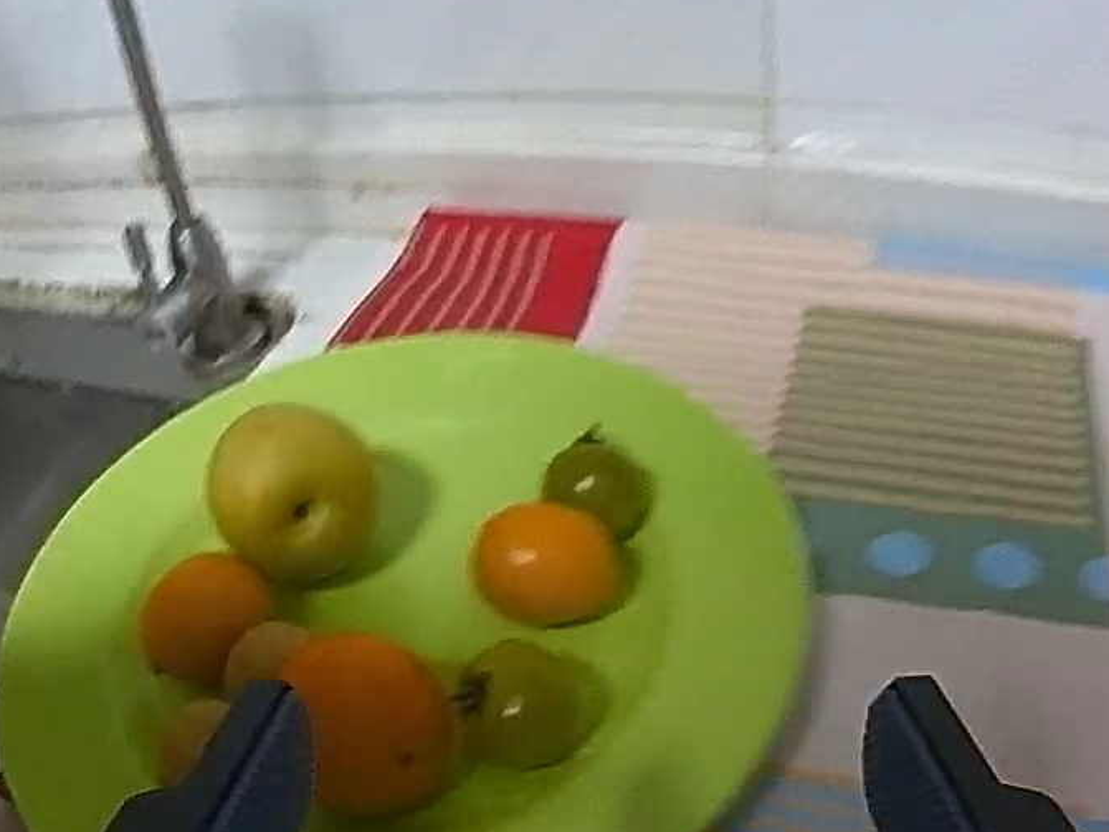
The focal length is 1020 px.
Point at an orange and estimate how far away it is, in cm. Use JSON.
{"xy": [541, 558], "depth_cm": 24.8}
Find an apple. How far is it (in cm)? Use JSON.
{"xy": [293, 490], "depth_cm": 25.8}
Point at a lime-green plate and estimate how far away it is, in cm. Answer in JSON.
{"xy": [698, 662], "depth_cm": 23.7}
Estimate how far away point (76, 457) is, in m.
0.384
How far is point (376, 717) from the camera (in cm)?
20.2
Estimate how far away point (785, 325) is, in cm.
36.5
